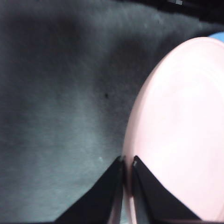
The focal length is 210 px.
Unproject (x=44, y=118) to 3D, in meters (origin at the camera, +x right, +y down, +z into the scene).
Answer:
(-0.068, 0.007, 0.220)

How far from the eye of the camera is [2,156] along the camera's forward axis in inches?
8.18

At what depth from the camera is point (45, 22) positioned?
22.1cm

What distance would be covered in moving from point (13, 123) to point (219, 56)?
20.4cm

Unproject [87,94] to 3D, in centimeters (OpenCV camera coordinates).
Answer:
(-2.7, -2.0, 23.6)

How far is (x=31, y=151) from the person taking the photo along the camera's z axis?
0.217 metres

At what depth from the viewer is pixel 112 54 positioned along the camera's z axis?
246mm

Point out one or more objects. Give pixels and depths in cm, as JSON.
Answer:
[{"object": "pink plate", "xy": [199, 135], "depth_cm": 20.0}]

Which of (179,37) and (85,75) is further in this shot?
(179,37)

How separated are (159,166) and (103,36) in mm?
157

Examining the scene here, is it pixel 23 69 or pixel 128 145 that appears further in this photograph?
pixel 23 69

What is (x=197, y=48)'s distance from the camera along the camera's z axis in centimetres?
17.6

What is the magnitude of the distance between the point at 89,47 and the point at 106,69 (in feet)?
0.095

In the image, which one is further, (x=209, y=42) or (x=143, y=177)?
(x=209, y=42)

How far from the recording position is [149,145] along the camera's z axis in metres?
0.163

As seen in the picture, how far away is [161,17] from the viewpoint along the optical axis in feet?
0.889

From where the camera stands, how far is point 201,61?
0.188m

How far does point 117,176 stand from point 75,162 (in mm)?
144
